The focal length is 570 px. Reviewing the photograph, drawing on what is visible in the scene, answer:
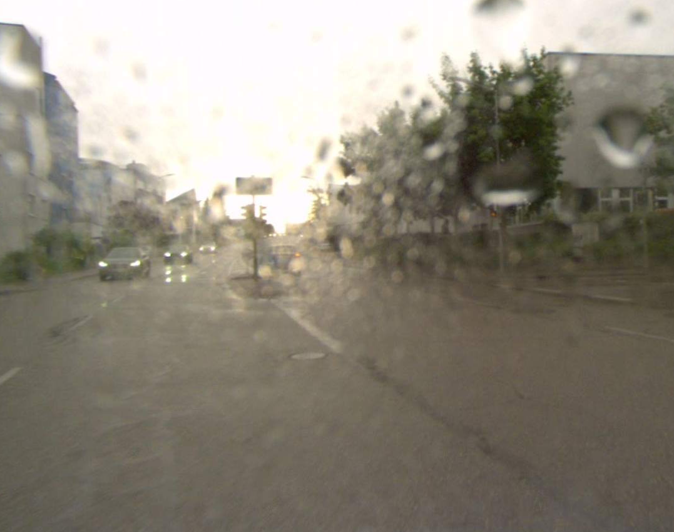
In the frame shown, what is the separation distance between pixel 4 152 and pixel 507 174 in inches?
1179

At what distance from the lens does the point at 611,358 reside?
761cm

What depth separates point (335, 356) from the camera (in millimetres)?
8632

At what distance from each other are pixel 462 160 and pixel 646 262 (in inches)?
384

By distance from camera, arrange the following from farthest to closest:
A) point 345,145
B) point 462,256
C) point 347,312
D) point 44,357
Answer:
point 345,145, point 462,256, point 347,312, point 44,357

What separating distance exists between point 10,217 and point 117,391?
3467 centimetres

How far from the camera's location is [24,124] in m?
37.6

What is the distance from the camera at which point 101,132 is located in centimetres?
5038

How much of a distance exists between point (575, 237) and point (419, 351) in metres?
18.8

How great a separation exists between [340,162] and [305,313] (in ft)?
98.8

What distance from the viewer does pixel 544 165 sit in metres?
26.1

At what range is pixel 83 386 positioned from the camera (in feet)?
24.3

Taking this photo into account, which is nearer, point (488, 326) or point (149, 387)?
point (149, 387)

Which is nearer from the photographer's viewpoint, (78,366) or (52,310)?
(78,366)

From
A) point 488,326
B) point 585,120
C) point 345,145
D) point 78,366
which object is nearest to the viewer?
point 78,366

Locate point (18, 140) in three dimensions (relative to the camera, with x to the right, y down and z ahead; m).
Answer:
(-18.59, -7.56, 37.25)

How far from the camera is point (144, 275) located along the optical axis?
28597mm

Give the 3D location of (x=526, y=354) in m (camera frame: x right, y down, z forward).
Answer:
(2.88, 1.32, 8.19)

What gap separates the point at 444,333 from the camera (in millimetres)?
10375

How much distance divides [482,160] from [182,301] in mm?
14112

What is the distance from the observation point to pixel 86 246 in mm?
37542

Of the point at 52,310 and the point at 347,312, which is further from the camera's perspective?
the point at 52,310

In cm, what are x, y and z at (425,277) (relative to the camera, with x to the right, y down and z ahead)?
(423, 51, 2555)
